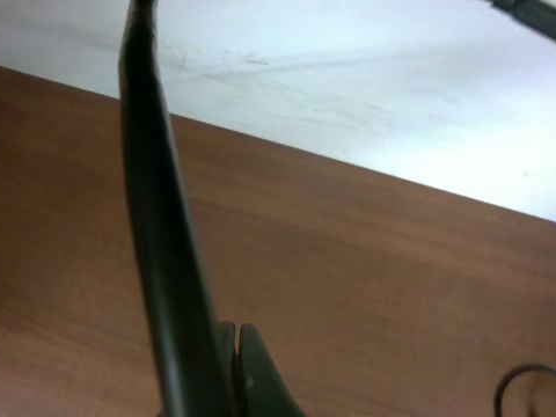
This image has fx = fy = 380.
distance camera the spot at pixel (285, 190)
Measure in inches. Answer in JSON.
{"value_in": 25.9}
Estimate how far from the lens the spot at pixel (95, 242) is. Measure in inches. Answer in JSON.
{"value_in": 22.1}
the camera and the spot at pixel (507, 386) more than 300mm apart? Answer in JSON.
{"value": true}
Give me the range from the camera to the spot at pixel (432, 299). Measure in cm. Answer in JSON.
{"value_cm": 61.3}
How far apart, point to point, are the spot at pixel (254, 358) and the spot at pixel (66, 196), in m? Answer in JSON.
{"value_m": 0.617}
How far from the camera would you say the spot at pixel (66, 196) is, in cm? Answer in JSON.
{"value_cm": 58.6}
